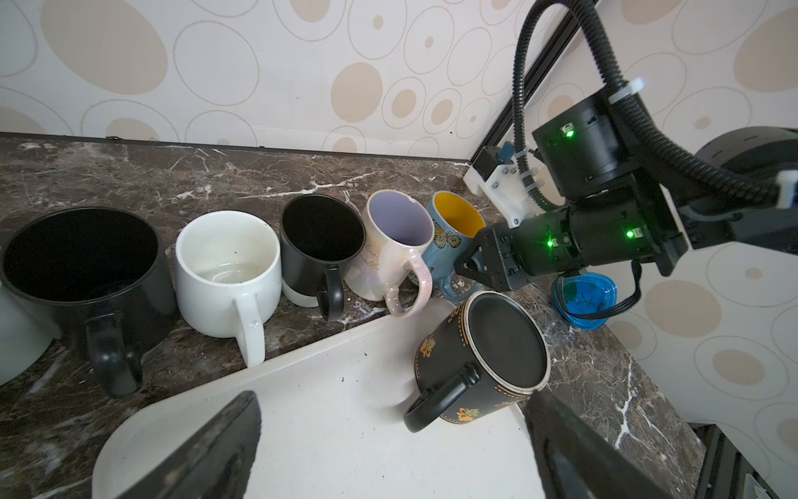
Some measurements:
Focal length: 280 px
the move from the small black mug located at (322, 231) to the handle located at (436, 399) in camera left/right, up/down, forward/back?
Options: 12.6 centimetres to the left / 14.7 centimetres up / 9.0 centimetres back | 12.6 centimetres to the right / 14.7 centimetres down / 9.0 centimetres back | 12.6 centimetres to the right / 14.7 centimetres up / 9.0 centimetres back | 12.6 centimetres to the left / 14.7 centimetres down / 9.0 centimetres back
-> 12.6 centimetres to the right / 14.7 centimetres down / 9.0 centimetres back
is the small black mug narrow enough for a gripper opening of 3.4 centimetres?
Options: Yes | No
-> No
